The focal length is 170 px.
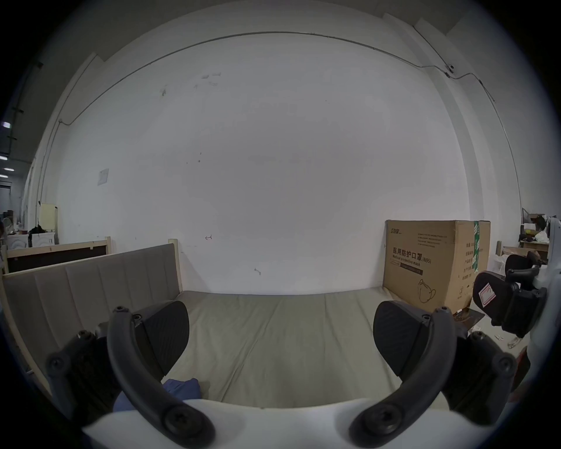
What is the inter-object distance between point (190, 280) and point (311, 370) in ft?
3.282

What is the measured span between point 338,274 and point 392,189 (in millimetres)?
750

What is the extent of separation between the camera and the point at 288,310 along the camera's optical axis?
2.703 ft

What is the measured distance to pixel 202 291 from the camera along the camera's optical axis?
3.459 ft

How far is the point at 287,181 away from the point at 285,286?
694 mm

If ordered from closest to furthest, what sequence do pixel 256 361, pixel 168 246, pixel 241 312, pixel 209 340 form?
pixel 256 361 → pixel 209 340 → pixel 241 312 → pixel 168 246

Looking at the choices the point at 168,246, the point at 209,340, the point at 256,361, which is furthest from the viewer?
the point at 168,246

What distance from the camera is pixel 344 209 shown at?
1.058 metres

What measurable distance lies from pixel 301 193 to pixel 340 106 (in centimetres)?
79.9

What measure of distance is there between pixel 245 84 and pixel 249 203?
102.4 centimetres

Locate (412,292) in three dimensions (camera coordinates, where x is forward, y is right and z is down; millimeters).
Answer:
(719, 770, 392)

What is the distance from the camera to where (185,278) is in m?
1.052

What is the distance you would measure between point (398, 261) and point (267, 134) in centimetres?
123.2

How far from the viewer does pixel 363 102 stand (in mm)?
1025

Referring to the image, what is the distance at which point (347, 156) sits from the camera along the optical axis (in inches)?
41.25

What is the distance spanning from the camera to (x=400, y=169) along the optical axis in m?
1.045

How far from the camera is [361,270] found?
1063 millimetres

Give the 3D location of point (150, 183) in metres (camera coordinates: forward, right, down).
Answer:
(1.036, -1.044, -0.336)

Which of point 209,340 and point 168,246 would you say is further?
point 168,246

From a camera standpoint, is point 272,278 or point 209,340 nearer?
point 209,340

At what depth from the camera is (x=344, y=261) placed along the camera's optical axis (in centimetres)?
106.2

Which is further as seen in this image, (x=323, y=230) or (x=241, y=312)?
(x=323, y=230)

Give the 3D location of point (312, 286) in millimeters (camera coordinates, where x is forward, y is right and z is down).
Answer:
(1060, 211, 409)
